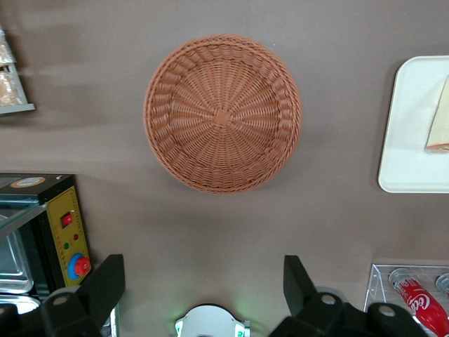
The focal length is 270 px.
With 20 centimetres more along my pointing direction, would I still be short of the basket at (223, 114)?
Yes
What horizontal-and-vertical displacement aligns the gripper with the basket at (223, 114)? (in centimetres) Answer in a sentence.
Shift it 0.9 centimetres to the right and 10.3 centimetres up.
